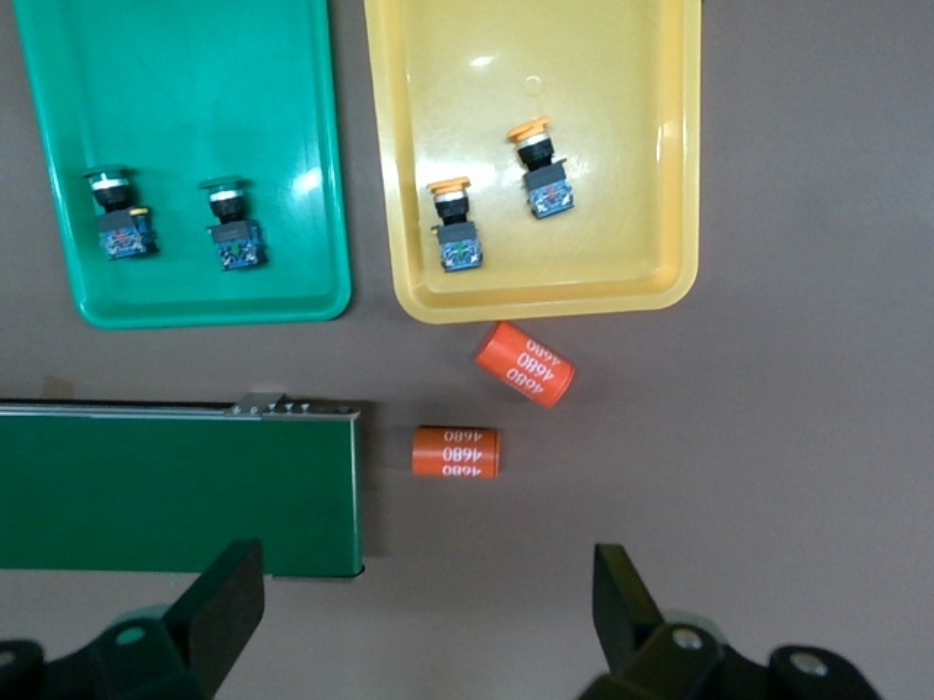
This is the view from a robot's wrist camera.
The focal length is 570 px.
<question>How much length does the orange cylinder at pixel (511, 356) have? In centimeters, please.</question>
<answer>approximately 8.4 cm</answer>
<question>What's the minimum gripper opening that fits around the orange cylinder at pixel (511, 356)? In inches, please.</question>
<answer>approximately 1.7 in</answer>
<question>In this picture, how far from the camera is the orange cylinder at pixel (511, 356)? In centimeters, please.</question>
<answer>approximately 49.9 cm</answer>
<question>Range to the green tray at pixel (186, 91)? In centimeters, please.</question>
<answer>approximately 48.9 cm</answer>
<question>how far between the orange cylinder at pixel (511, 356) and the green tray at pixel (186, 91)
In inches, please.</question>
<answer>approximately 14.5 in</answer>
